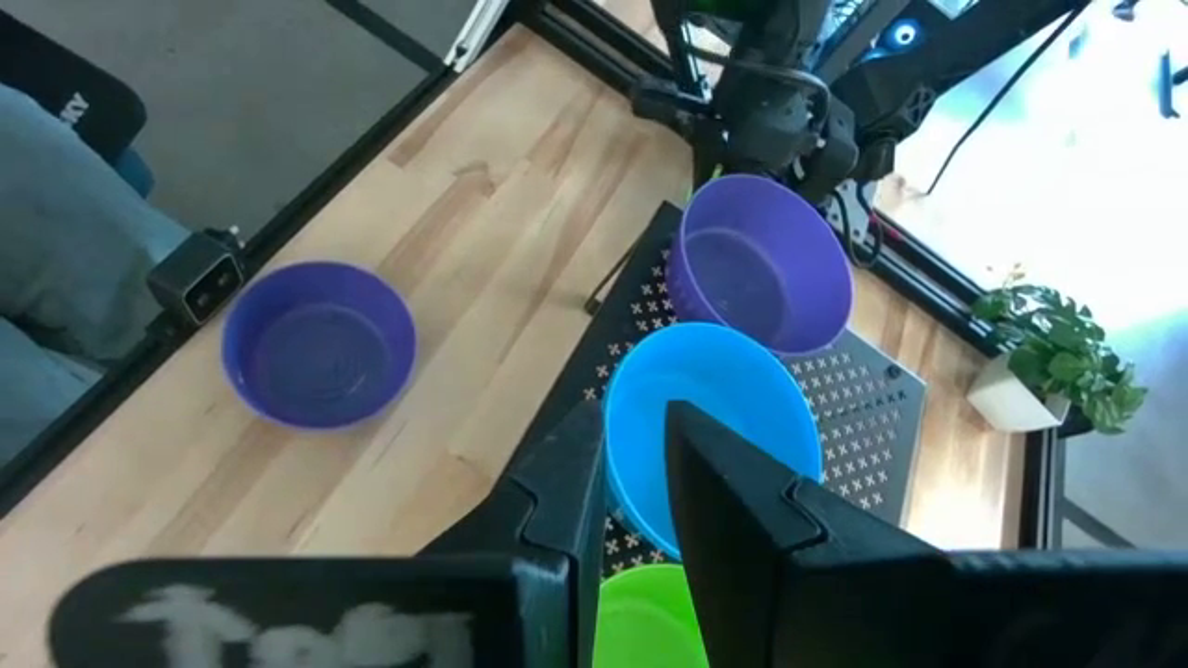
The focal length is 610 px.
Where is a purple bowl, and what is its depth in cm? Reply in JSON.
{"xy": [320, 334], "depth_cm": 43.6}
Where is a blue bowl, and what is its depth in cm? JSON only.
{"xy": [695, 362], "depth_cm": 32.7}
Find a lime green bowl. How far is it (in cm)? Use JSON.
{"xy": [650, 633], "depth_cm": 27.9}
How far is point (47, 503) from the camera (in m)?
0.346
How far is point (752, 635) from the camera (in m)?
0.069
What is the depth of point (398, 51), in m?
1.621
